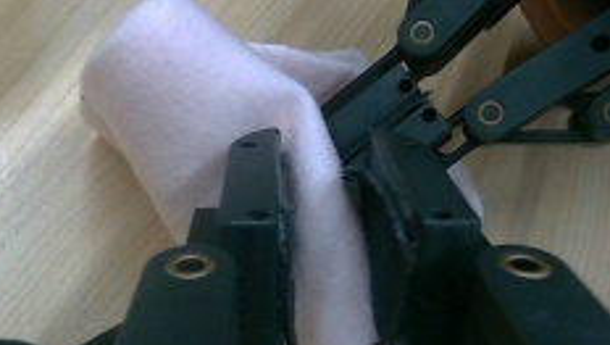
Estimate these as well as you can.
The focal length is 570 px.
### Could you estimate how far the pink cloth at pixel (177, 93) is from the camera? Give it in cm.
9.8 cm

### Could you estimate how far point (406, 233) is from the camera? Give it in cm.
7.9 cm

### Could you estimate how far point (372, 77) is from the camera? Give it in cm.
12.3 cm

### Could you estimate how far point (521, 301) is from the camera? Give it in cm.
6.3 cm

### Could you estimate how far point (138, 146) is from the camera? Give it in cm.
10.2 cm

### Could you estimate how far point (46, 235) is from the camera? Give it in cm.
12.2 cm

